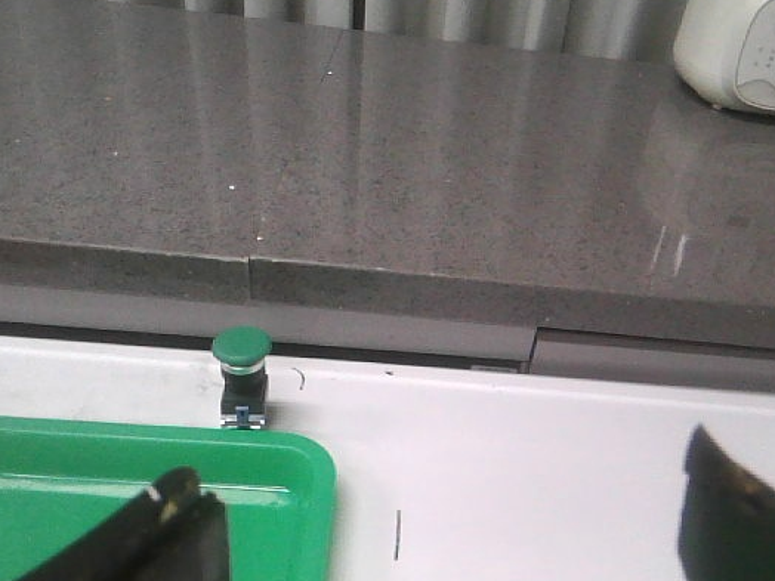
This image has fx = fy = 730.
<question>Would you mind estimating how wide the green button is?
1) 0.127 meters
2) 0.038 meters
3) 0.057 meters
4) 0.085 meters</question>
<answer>2) 0.038 meters</answer>
